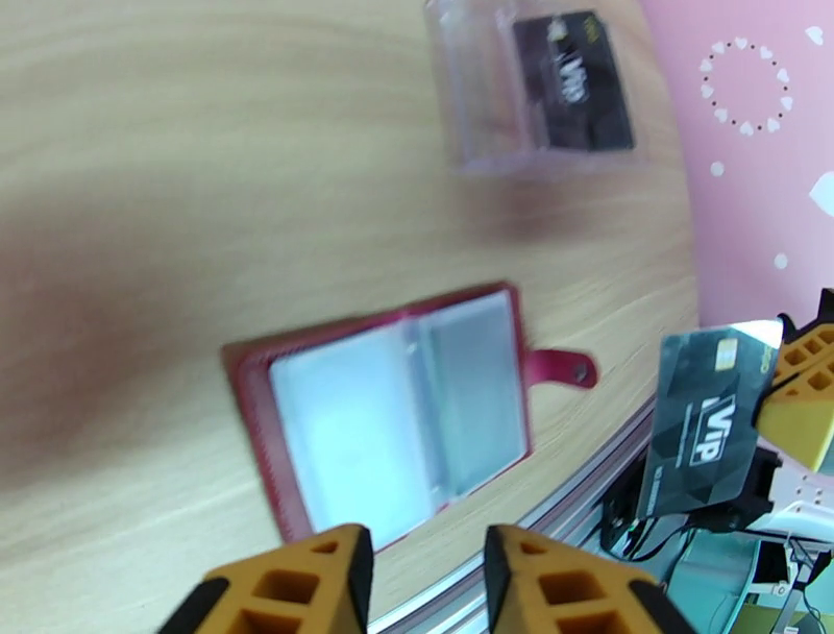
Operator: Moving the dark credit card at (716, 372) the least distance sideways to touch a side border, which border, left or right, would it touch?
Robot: right
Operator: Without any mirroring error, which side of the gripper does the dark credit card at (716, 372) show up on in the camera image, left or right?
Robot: right
